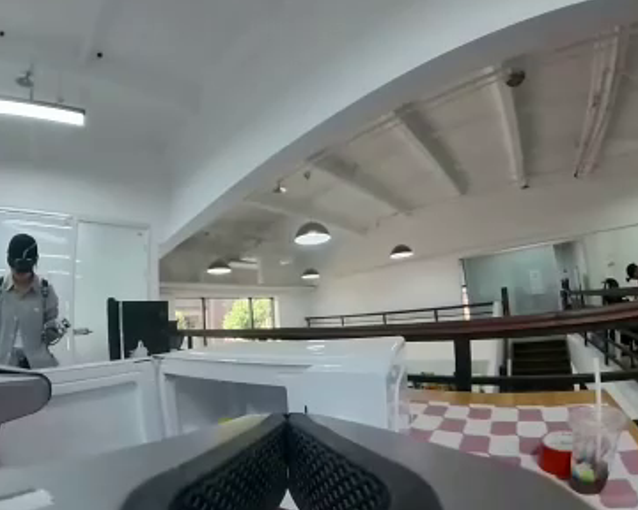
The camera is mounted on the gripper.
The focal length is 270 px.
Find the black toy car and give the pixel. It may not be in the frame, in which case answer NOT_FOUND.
NOT_FOUND

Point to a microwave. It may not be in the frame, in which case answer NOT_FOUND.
(x=289, y=374)

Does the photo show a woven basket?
no

